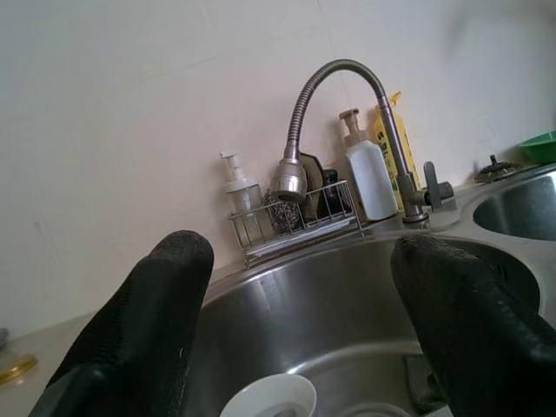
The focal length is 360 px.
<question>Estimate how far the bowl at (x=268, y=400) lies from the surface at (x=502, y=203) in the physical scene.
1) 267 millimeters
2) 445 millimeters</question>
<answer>2</answer>
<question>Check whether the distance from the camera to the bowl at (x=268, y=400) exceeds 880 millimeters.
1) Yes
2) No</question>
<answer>2</answer>
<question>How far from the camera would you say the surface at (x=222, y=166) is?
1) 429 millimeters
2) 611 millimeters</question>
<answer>2</answer>
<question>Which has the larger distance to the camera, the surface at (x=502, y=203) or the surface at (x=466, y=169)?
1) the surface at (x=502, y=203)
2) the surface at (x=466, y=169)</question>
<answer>2</answer>
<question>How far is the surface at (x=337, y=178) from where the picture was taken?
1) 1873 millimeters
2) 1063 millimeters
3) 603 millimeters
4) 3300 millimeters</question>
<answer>3</answer>
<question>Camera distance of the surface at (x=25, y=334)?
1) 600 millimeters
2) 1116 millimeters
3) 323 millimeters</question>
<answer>1</answer>
